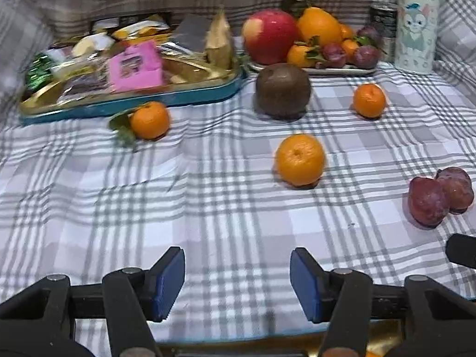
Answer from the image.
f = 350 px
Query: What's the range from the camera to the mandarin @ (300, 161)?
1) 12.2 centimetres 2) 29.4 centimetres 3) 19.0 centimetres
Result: 2
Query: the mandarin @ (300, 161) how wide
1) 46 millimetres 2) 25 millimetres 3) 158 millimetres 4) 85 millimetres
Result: 1
